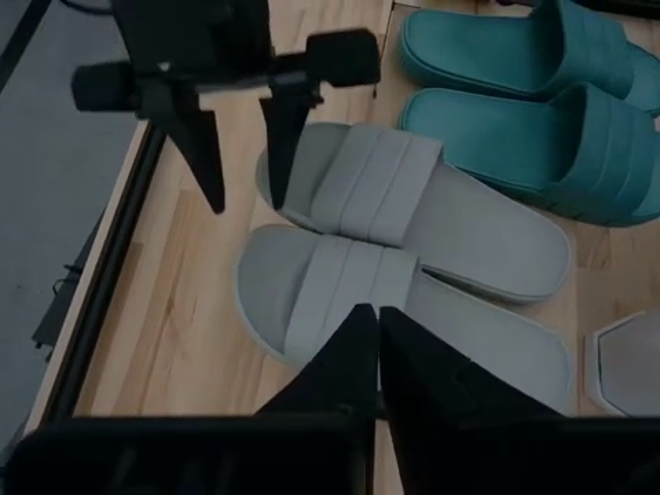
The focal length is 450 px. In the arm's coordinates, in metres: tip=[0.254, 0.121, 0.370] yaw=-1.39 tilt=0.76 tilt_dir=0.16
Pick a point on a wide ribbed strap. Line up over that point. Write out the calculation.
Wide ribbed strap: pixel (365, 204)
Going straight down, the gripper lands at: (341, 417)
Gap right in the image ≈ 0.013 m
Gap up in the image ≈ 0.133 m
Image right, in the arm's axes = (cos(yaw), sin(yaw)) = (cos(-1.39), sin(-1.39)) = (0.180, -0.984)
Image up, in the arm's axes = (-sin(yaw), cos(yaw)) = (0.984, 0.180)
Move = gap right * image right + gap up * image up = 0.013 * (0.180, -0.984) + 0.133 * (0.984, 0.180) = (0.133, 0.011) m
Goal = tip + move = (0.254, 0.121) + (0.133, 0.011) = (0.387, 0.132) m
Length of the move = sqrt(0.133^2 + 0.011^2) = 0.133 m
Lined up before moving (within 0.02 m)? 0.133 >= 0.02, so no
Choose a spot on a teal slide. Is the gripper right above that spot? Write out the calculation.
Teal slide: pixel (512, 57)
Going straight down, the gripper lands at: (341, 417)
Gap right in the image ≈ 0.159 m
Gap up in the image ≈ 0.307 m
Image right, in the arm's axes = (cos(yaw), sin(yaw)) = (cos(-1.39), sin(-1.39)) = (0.180, -0.984)
Image up, in the arm's axes = (-sin(yaw), cos(yaw)) = (0.984, 0.180)
Move = gap right * image right + gap up * image up = 0.159 * (0.180, -0.984) + 0.307 * (0.984, 0.180) = (0.331, -0.101) m
Goal = tip + move = (0.254, 0.121) + (0.331, -0.101) = (0.585, 0.020) m
Length of the move = sqrt(0.331^2 + (-0.101)^2) = 0.346 m
Lined up (within 0.02 m)? 0.346 >= 0.02, so no
